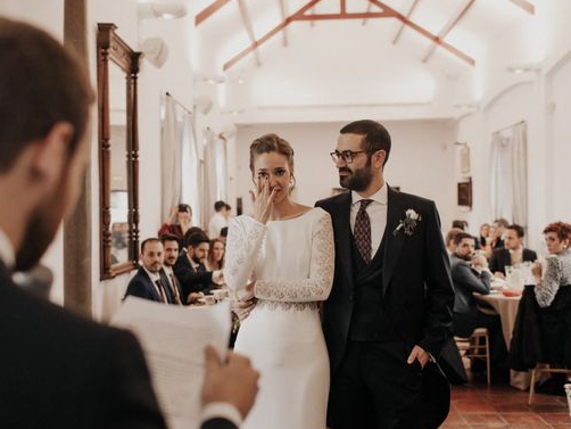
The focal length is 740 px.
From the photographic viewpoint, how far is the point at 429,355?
9.60 ft

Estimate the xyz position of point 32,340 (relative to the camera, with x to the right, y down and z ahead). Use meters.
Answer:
(-0.26, 0.13, 0.74)

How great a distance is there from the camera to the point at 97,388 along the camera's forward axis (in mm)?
735

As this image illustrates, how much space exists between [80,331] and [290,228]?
224 centimetres

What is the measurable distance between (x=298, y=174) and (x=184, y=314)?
18.6m

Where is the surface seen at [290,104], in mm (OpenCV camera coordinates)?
(125, -2755, 18594)

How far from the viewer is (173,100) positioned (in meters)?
9.07

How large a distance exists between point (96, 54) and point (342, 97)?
13519 millimetres

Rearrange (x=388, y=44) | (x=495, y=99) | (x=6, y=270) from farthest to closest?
(x=388, y=44), (x=495, y=99), (x=6, y=270)

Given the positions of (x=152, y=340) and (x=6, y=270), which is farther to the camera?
(x=152, y=340)

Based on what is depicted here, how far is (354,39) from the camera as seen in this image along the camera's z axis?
18.4m

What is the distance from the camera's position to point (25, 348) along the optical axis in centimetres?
74

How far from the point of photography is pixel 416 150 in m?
19.7

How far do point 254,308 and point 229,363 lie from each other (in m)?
1.91

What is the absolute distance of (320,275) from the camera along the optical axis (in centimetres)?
288

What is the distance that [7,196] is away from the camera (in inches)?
31.4

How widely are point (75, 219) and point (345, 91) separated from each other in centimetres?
1530

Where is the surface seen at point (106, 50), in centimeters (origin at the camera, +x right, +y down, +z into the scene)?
(-133, -121, 547)

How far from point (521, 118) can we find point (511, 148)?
595 mm

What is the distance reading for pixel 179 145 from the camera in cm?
942

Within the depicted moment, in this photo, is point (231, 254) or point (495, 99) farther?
point (495, 99)

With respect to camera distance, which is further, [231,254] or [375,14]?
[375,14]

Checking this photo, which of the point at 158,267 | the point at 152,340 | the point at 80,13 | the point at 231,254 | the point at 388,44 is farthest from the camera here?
the point at 388,44
